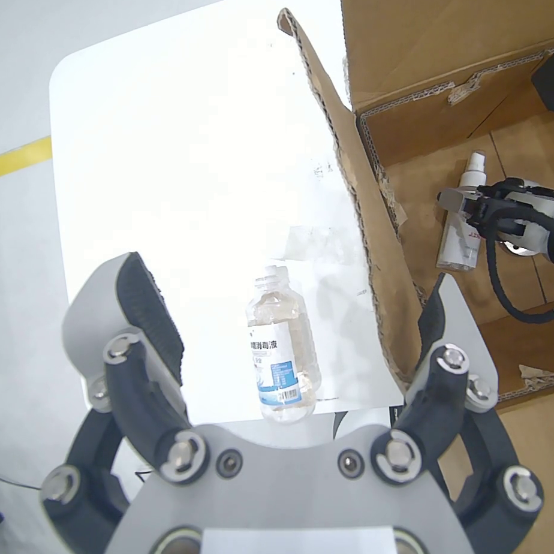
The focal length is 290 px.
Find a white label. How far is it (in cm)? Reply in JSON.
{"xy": [276, 381], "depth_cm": 31.4}
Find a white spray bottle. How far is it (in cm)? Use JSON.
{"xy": [460, 242], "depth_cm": 31.5}
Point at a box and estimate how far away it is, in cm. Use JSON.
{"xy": [449, 31], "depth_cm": 16.7}
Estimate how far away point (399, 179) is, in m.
0.360
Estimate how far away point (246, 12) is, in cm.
38.7
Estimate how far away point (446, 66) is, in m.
0.194
